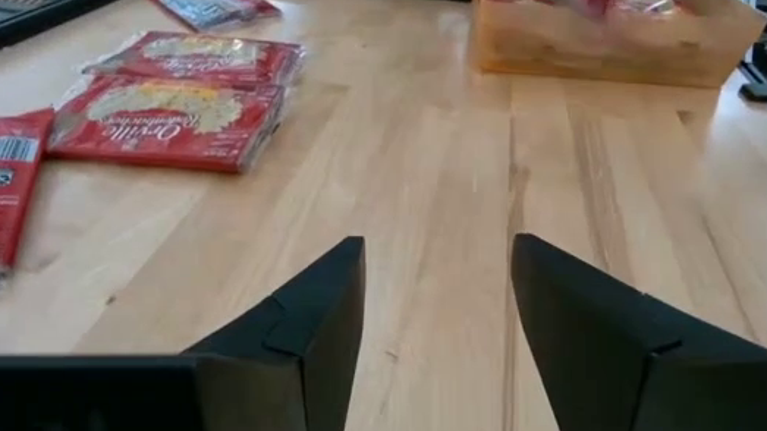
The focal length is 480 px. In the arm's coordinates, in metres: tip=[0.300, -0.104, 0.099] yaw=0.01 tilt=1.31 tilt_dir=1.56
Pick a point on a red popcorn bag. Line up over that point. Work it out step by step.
Red popcorn bag: pixel (131, 120)
Where the gripper would land: below the image
Offset right in the image ~ -0.196 m
Offset up in the image ~ 0.229 m
Image right, in the arm's axes = (cos(yaw), sin(yaw)) = (cos(0.01), sin(0.01)) = (1.000, 0.010)
Image up, in the arm's axes = (-sin(yaw), cos(yaw)) = (-0.010, 1.000)
Move = offset right * image right + offset up * image up = -0.196 * (1.000, 0.010) + 0.229 * (-0.010, 1.000) = (-0.198, 0.227) m
New position = tip + move = (0.300, -0.104) + (-0.198, 0.227) = (0.102, 0.123) m
Length of the move = sqrt((-0.198)**2 + 0.227**2) = 0.301 m
Lined up to begin with (within 0.02 m)? 0.301 >= 0.02, so no
